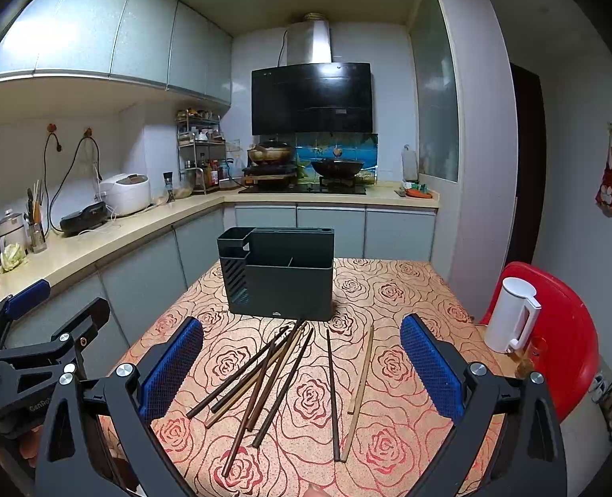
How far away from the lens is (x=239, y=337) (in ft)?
1.349

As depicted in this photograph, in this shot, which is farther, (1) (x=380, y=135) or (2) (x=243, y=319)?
(1) (x=380, y=135)

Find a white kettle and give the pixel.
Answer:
(511, 314)

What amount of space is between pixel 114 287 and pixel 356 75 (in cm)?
176.4

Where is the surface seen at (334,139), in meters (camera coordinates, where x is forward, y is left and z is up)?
(1.626, -0.204, 0.782)

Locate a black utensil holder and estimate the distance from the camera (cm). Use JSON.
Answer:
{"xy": [280, 280], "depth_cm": 43.4}

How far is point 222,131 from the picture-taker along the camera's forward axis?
5.674ft

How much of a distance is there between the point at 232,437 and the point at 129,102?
1.589m

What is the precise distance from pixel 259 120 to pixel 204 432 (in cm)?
176.8

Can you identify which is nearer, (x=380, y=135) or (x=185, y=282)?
(x=185, y=282)

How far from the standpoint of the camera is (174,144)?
134.0 centimetres

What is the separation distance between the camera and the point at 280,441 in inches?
8.82

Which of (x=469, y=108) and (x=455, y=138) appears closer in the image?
(x=469, y=108)

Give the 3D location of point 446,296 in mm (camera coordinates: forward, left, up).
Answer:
(508, -336, -113)

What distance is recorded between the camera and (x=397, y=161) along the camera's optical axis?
1.595m

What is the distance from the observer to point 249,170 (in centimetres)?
142.0

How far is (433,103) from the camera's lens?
108.9cm

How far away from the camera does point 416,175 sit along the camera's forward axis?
1490mm

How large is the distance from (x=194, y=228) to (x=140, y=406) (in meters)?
1.183
